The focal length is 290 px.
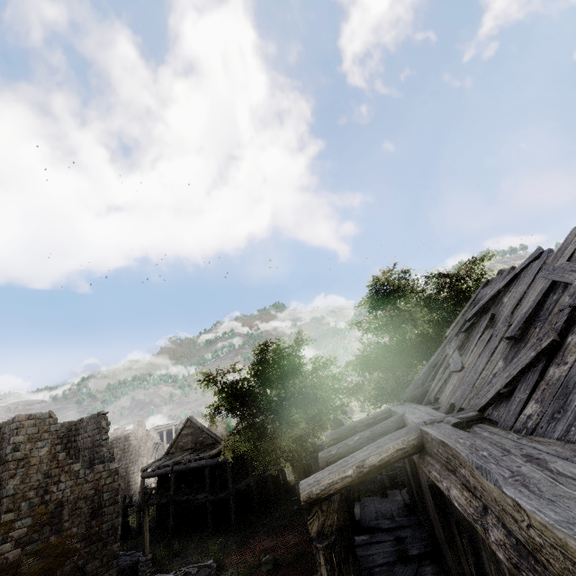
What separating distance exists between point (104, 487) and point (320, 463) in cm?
1954

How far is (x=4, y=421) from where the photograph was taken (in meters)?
17.6

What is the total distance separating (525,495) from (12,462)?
76.6 feet

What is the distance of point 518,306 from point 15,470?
956 inches

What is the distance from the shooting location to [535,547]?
80.8 inches

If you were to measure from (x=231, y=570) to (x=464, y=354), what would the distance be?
672 inches

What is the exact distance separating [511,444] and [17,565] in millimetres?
23341

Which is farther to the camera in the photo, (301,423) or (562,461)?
(301,423)

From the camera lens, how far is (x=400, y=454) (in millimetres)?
4977

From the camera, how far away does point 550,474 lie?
2.52 m

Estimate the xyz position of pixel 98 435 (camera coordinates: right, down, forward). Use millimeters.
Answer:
(-14133, 10977, 21484)

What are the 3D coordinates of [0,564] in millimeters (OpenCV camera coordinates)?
(-14189, 13656, 14211)

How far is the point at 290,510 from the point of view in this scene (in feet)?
70.5

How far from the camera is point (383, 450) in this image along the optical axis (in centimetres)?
504

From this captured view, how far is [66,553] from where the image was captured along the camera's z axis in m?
16.2

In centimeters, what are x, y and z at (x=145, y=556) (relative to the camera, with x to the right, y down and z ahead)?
(-848, 1597, 1712)

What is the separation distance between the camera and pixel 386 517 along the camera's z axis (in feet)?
29.9

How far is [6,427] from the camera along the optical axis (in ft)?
56.5

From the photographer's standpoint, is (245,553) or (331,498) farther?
(245,553)

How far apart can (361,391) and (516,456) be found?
1101 cm

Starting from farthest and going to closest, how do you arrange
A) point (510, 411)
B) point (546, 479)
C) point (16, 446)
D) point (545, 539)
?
point (16, 446) → point (510, 411) → point (546, 479) → point (545, 539)

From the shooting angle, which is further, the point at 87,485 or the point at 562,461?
the point at 87,485

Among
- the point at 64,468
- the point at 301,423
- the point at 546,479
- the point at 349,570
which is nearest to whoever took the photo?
the point at 546,479
